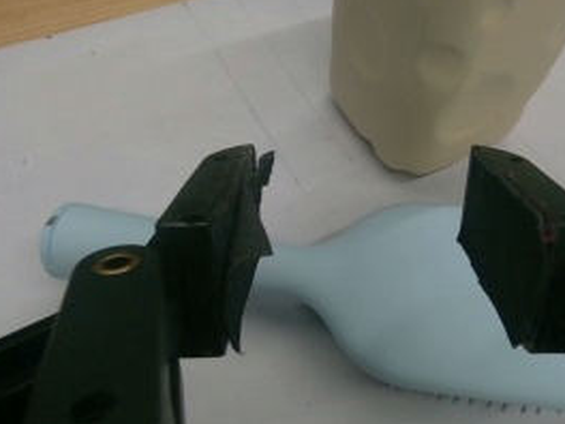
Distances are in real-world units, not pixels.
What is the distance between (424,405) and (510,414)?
34mm

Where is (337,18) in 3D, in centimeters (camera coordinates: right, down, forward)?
(2.4, -8.5, 20.3)

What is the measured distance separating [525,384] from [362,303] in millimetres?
59

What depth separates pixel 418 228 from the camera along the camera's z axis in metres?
0.168

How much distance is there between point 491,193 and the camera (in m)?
0.094

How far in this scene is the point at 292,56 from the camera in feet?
0.892

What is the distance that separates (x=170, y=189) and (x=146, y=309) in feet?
0.536

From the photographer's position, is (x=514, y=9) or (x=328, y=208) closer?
(x=514, y=9)

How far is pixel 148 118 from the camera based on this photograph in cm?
24.9

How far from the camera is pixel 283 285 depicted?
17.1 centimetres

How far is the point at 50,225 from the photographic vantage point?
18.2cm

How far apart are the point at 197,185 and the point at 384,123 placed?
0.129m

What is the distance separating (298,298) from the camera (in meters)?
0.170

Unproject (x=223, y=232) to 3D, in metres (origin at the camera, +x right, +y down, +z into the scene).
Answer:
(-0.011, 0.004, 0.088)

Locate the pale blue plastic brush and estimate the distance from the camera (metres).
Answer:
(401, 300), 0.156 metres

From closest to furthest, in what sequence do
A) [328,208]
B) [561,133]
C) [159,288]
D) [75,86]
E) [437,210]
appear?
[159,288], [437,210], [328,208], [561,133], [75,86]

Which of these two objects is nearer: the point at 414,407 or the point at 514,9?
the point at 514,9

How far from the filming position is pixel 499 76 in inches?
6.64
